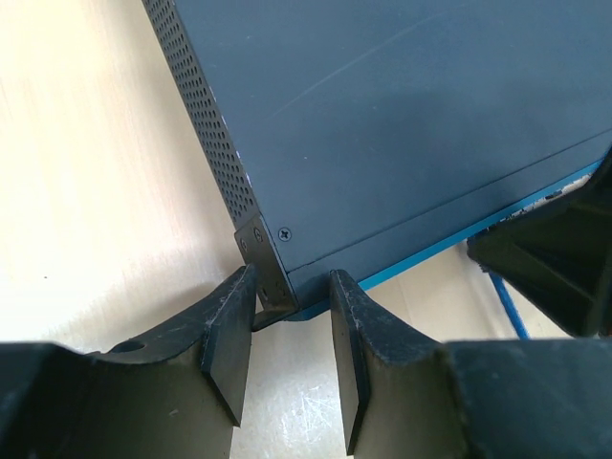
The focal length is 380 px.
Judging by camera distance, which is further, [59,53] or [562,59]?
[562,59]

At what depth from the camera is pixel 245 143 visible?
0.148 meters

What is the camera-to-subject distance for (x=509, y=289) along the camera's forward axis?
24.6cm

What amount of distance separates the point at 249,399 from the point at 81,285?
8.6 cm

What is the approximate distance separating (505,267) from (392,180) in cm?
8.0

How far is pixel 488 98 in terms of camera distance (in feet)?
0.694

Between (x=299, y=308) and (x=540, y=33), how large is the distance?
0.245m

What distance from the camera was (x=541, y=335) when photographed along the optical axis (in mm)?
251

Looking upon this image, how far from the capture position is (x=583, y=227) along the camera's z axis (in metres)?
0.151

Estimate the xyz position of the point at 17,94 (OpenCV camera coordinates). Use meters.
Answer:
(-0.121, -0.058, 0.153)

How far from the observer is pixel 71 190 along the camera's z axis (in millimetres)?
154

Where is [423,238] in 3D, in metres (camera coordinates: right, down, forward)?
(0.053, 0.002, 0.172)

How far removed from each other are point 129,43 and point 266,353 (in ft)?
0.526

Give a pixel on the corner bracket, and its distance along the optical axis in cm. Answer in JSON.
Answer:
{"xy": [263, 253], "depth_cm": 15.2}

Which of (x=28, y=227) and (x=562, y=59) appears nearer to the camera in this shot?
(x=28, y=227)

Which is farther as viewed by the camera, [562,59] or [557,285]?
[562,59]

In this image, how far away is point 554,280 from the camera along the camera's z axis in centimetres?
16.9

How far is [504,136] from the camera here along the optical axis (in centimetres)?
21.0
